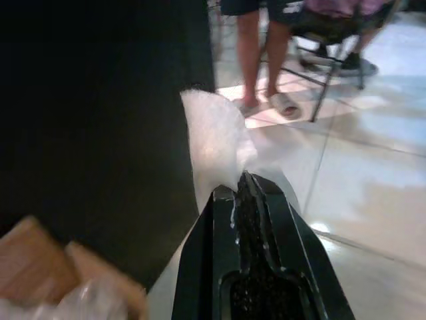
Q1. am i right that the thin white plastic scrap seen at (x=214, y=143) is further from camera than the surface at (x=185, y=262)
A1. yes

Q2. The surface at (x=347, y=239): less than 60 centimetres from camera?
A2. no

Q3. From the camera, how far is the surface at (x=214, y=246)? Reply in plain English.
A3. The estimated depth of the surface at (x=214, y=246) from the camera is 6.5 centimetres.

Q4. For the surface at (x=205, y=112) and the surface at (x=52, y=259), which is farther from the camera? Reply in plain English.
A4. For the surface at (x=205, y=112) versus the surface at (x=52, y=259), the deeper object is the surface at (x=52, y=259).

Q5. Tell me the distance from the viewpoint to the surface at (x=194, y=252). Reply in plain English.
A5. The surface at (x=194, y=252) is at a depth of 6.7 centimetres.

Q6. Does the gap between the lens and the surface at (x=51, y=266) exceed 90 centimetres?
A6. no

